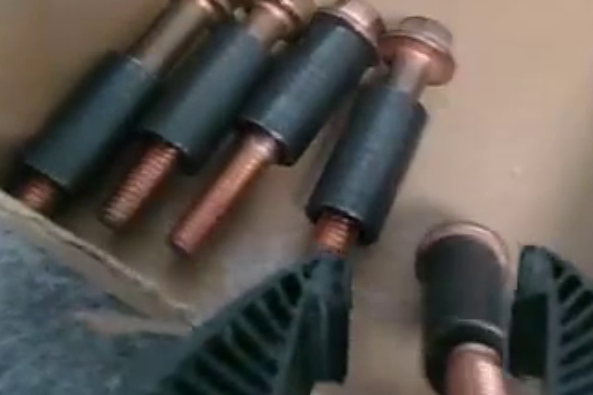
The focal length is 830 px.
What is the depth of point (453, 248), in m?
0.17
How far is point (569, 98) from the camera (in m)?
0.22
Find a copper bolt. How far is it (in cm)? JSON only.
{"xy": [257, 150], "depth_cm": 19.3}
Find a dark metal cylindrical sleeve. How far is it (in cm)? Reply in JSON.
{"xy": [364, 172], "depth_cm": 18.8}
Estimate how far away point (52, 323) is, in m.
0.18
